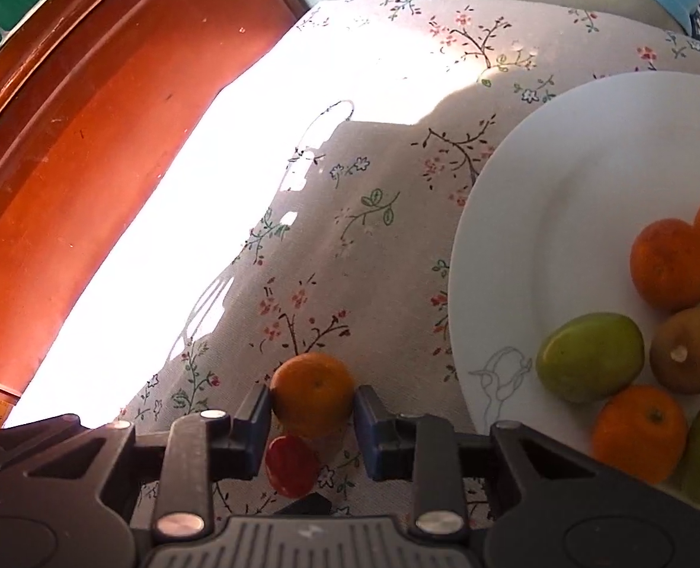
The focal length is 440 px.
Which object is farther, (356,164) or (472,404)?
(356,164)

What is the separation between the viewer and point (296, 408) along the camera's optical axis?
0.135 metres

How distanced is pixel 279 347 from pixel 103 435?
127 mm

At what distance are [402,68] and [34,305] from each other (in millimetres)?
325

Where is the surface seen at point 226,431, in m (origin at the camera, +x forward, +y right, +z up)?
(0.096, -0.028, -0.035)

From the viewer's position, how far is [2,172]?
0.231 m

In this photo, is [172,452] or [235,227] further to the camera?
[235,227]

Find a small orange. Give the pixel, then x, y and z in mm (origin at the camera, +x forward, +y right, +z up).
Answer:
(312, 391), at (136, -11, -34)

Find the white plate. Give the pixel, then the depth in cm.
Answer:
(510, 225), 16.4 cm

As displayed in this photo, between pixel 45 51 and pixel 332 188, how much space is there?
21.5 cm

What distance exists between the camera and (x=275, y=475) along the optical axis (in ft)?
0.528

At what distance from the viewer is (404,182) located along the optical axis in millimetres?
212

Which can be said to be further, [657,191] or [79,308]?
[79,308]

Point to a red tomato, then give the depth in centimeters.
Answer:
(291, 465), 16.0 centimeters

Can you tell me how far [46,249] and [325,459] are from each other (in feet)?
0.877

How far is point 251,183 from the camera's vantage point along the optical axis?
268 millimetres

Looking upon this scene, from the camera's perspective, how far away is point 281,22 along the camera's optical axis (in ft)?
1.130

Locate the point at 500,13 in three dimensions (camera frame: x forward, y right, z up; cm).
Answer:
(22.6, 9.7, 16.7)

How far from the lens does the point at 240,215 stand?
25.8cm

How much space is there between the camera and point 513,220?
165 millimetres
